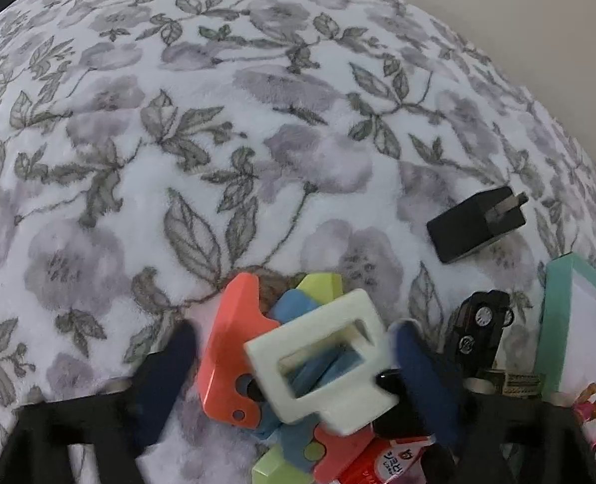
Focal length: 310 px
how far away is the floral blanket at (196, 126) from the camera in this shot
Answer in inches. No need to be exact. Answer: It's about 7 in away.
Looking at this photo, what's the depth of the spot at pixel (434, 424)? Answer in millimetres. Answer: 73 mm from the camera.
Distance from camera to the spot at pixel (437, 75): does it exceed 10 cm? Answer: Yes
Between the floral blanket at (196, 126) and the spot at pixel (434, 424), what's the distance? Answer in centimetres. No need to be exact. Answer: Around 20 cm, point to point.
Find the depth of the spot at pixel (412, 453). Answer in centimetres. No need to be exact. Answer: 12 cm from the camera.
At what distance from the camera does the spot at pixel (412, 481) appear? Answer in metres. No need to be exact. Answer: Its depth is about 0.13 m.
